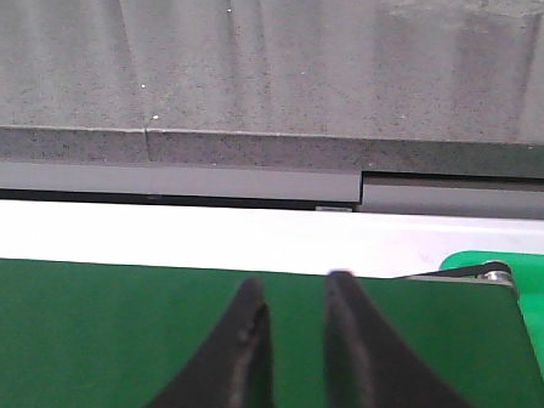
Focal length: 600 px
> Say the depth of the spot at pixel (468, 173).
Roughly 57.8 centimetres
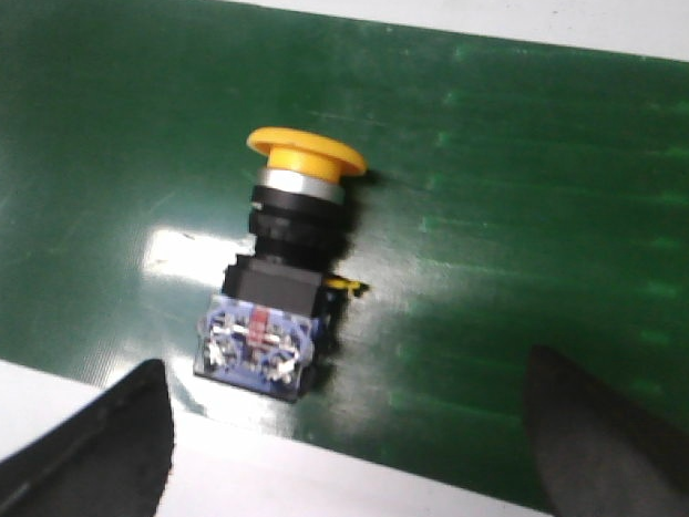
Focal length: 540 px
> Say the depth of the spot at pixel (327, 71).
Roughly 19.9 centimetres
